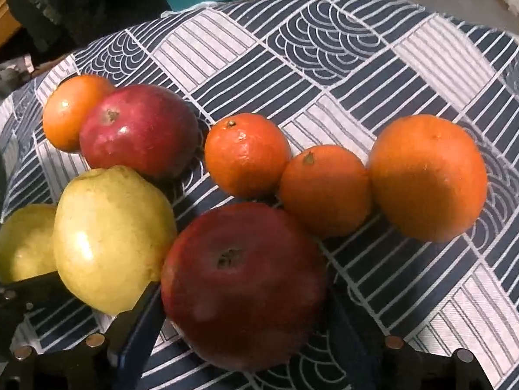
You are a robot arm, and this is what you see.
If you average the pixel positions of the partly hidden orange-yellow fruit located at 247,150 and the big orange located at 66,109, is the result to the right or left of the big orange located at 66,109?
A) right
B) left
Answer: A) right
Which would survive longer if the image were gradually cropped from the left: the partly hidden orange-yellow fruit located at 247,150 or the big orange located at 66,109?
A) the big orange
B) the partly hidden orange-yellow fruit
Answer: B) the partly hidden orange-yellow fruit
